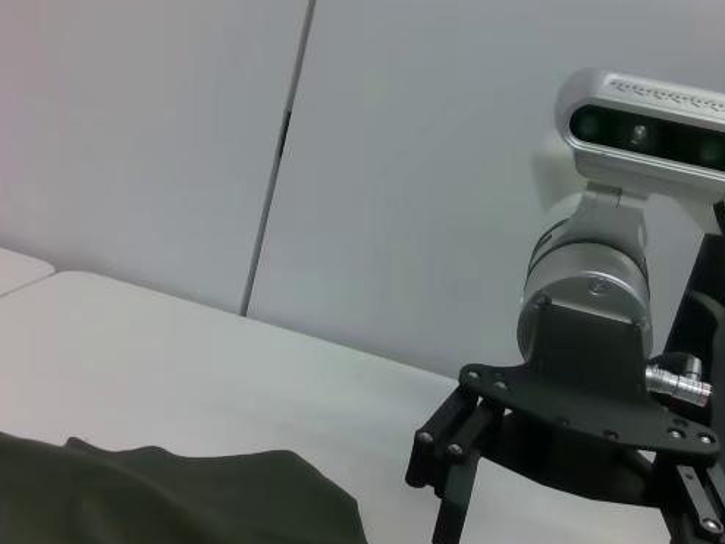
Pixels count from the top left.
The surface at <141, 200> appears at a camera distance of 0.87 m.
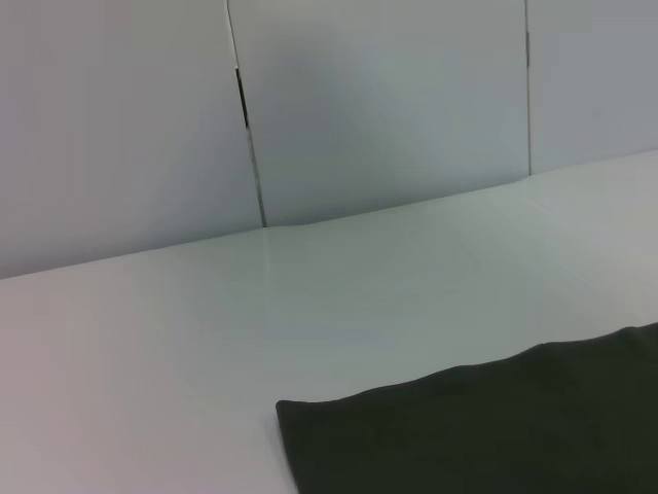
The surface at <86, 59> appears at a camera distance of 0.72 m.
